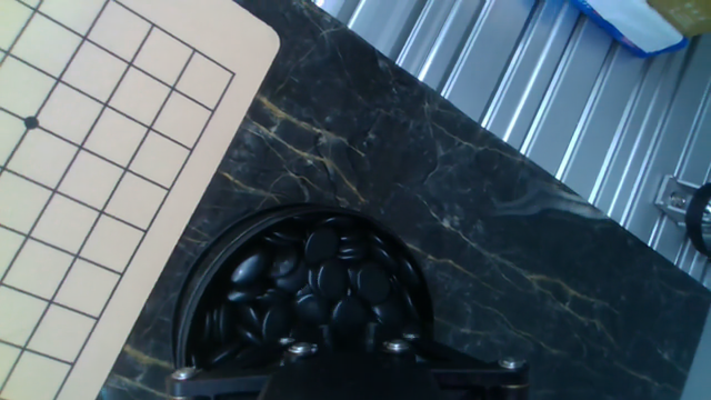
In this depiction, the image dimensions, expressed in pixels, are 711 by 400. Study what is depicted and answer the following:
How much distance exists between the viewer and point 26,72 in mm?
233

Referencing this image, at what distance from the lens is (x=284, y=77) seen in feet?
0.942

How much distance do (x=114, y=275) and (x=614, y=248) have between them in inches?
14.33

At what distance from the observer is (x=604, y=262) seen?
40.3cm

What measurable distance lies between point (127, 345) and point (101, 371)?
0.054 feet

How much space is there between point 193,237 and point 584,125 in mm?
302

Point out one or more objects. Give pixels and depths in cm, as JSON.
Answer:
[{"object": "Go board", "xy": [100, 167], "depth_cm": 24.8}, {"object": "dark marble mat", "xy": [467, 222], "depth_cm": 34.5}]

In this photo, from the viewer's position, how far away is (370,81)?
0.311m

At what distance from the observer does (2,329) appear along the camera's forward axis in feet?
0.763

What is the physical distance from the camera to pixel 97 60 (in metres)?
0.246

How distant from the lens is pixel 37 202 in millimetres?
237

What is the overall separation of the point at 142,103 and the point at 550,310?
1.023 feet

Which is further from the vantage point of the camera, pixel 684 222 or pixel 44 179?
pixel 684 222

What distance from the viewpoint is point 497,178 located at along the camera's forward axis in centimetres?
35.5

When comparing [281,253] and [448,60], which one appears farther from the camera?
[448,60]

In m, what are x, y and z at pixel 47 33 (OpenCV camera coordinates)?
(-0.146, -0.076, 0.236)

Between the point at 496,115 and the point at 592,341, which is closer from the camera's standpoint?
the point at 496,115

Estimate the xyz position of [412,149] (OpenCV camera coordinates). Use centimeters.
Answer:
(3.5, -3.0, 32.5)
